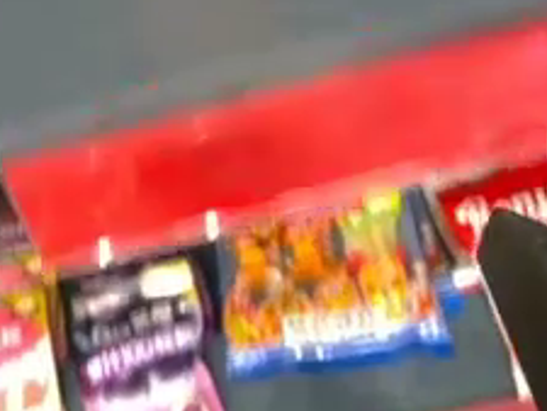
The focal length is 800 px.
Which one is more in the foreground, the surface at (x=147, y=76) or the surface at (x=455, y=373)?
surface at (x=147, y=76)

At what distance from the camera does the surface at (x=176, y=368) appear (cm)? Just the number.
60.4

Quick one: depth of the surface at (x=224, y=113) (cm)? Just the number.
23.2

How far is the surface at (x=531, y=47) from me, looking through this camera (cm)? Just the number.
23.2

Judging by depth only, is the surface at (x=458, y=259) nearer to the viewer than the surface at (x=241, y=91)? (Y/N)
N.

